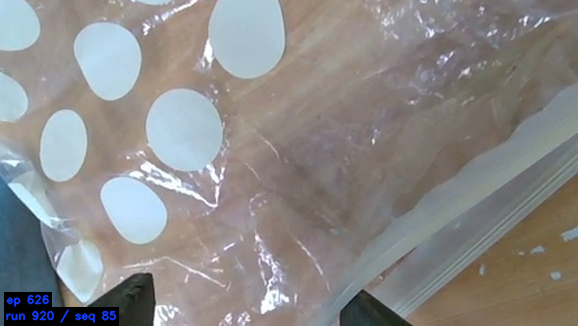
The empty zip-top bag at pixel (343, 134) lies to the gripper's right.
